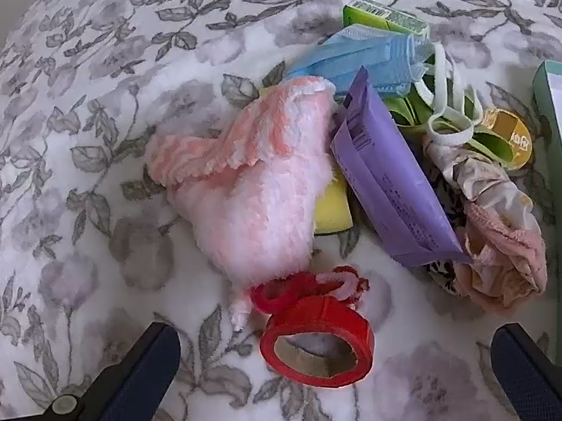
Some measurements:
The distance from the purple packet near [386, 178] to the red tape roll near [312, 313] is 0.07 metres.
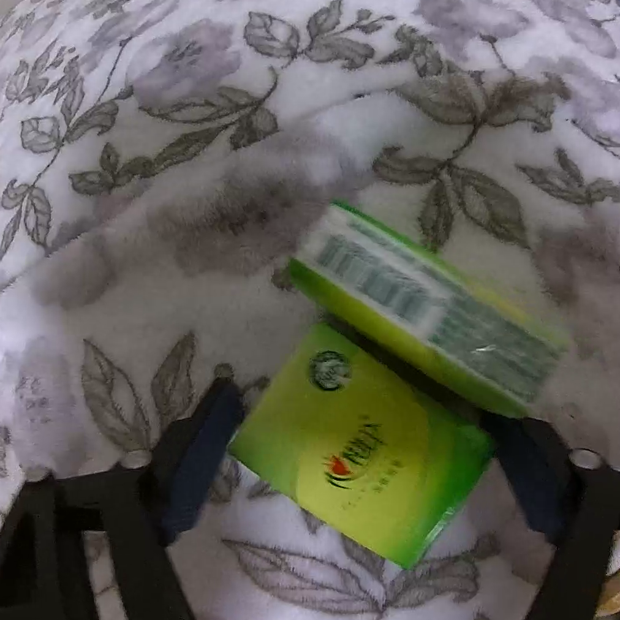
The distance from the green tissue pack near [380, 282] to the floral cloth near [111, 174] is 0.14 metres.
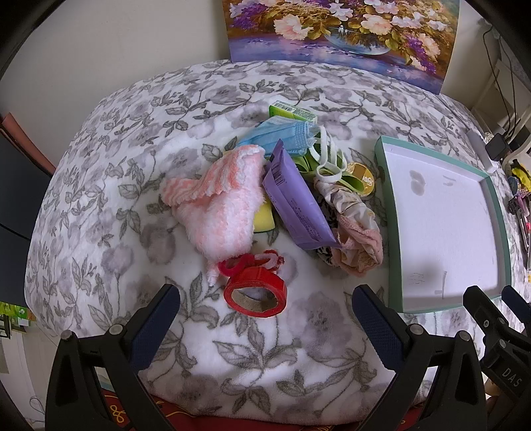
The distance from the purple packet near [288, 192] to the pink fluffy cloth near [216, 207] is 0.06 metres.
